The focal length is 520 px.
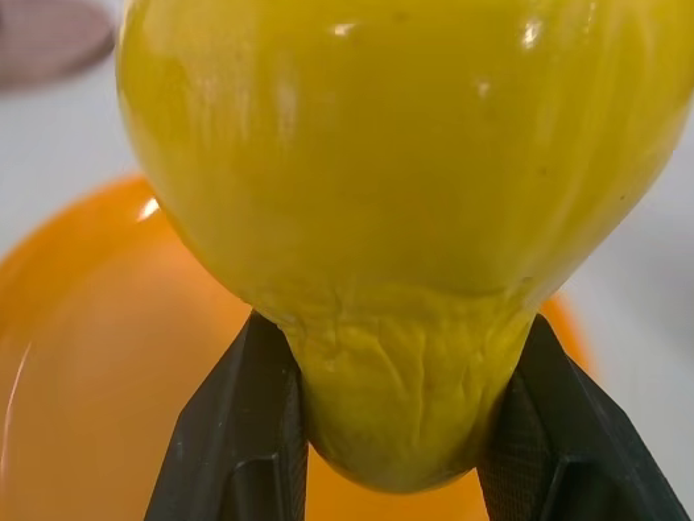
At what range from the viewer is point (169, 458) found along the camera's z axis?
0.202ft

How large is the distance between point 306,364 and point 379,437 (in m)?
0.013

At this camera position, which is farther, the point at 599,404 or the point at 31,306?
the point at 31,306

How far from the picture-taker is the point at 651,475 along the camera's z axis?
0.061 m

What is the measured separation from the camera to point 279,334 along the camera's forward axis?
2.84 inches

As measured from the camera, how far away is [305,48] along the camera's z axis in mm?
63

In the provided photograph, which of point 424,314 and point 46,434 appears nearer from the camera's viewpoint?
point 424,314

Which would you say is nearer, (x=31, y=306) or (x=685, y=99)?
(x=685, y=99)

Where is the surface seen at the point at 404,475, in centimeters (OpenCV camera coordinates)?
(0.8, 2.9, 7.0)

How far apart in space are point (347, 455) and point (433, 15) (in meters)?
0.058

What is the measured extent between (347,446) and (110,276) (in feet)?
0.474

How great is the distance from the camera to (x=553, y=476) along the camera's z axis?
0.060 m

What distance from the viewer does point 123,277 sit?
0.609 feet

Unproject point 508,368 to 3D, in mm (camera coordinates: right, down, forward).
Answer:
(21, 14, 67)

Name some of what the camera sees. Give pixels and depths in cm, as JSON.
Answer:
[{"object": "fruit", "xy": [416, 164], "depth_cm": 6.3}, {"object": "plate", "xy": [46, 373], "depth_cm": 15.6}]

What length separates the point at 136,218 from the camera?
0.200 metres

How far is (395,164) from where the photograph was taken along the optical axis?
0.063 m
